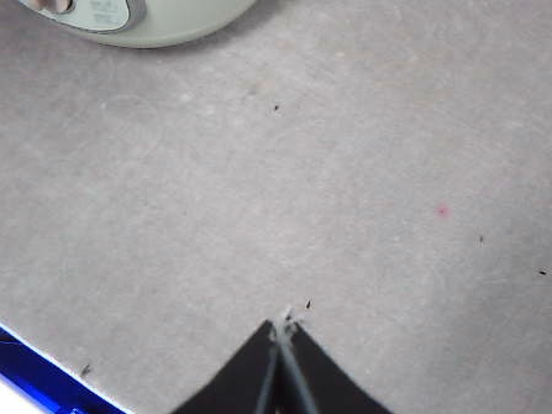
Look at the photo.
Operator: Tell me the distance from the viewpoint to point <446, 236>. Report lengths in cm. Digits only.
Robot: 43.4
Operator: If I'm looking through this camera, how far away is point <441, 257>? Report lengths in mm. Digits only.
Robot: 428
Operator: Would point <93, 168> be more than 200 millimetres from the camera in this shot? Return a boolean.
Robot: True
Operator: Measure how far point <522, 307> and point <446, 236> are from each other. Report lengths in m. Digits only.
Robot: 0.077
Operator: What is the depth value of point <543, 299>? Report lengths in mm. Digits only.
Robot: 422
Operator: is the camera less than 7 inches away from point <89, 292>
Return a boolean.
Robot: False
